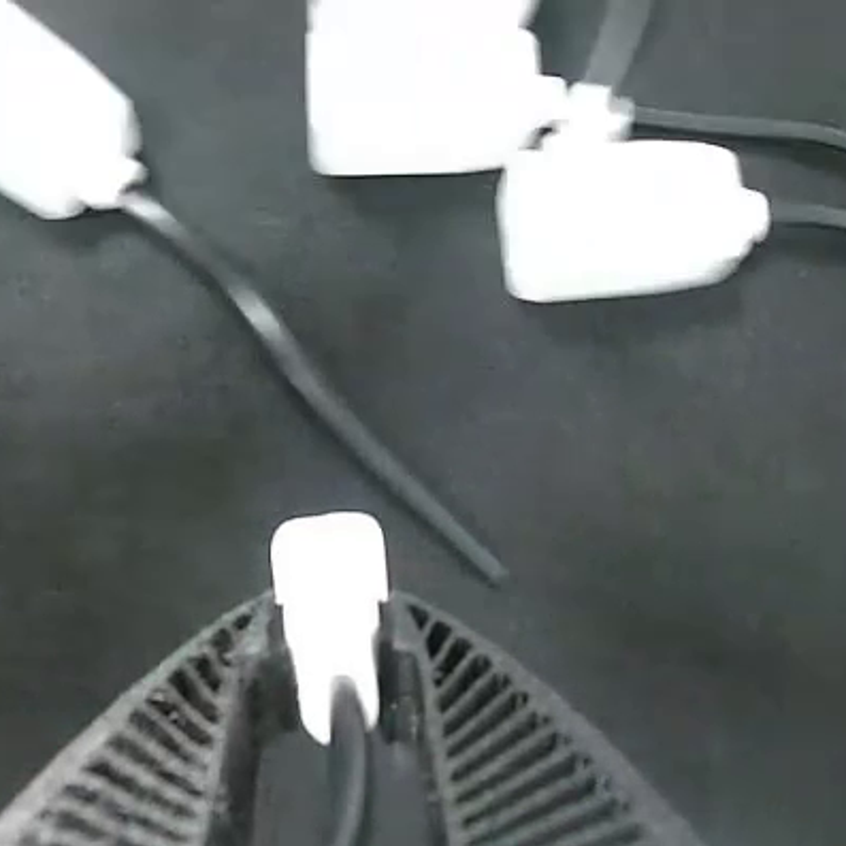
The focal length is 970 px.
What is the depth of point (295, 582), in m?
0.13
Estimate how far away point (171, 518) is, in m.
0.22
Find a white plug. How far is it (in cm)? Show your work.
Location: (324, 580)
Edges: (283, 633), (381, 623)
Size in the image = sqrt((381 - 283)^2 + (633 - 623)^2) = 99 px
Actual size: about 1.3 cm
Distance from the camera = focal length * actual size / size in the image = 970 * 1.3 / 99 = 12.7 cm
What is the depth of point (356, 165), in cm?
23.2
